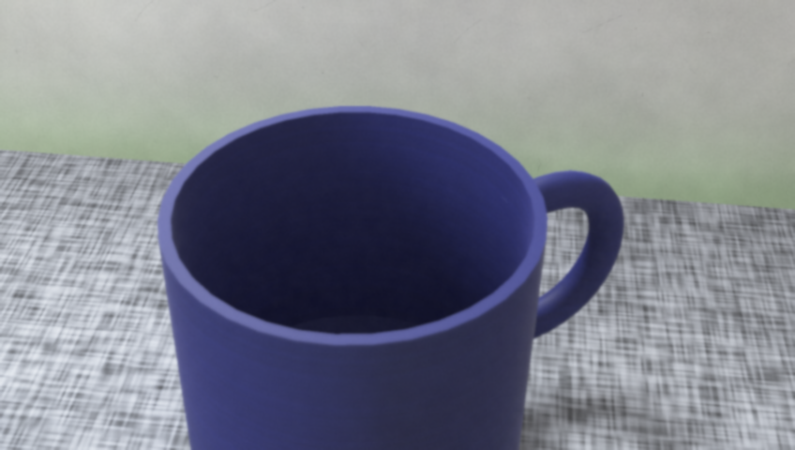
- closest between pixel [311, 421] and the mug @ [367, 265]: pixel [311, 421]
- closest between pixel [125, 146] and pixel [410, 117]: pixel [410, 117]
- closest between pixel [157, 199] and pixel [477, 212]: pixel [477, 212]
- depth at pixel [302, 205]: 30.2 cm
- the mug @ [367, 265] to pixel [125, 146] dist: 17.3 cm
- measured distance pixel [302, 205] to pixel [311, 421]: 8.4 cm
